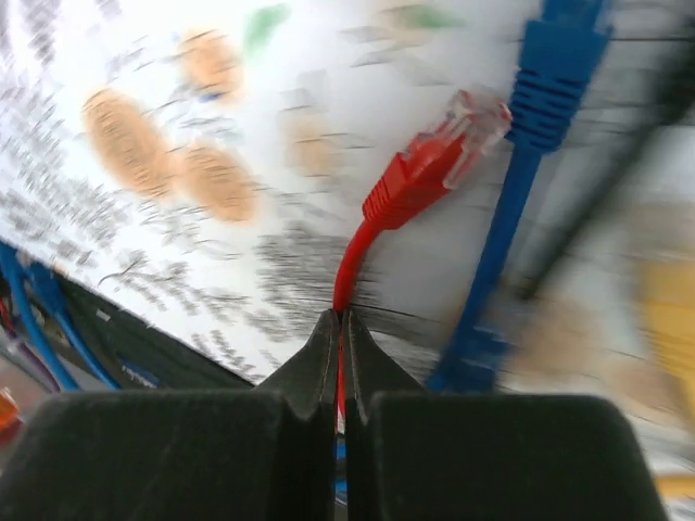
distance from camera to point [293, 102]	11.0 cm
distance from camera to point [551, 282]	10.7 cm
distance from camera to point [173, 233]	17.0 cm
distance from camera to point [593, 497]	2.9 cm
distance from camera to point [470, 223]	10.8 cm
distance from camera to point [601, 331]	10.9 cm
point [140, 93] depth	13.3 cm
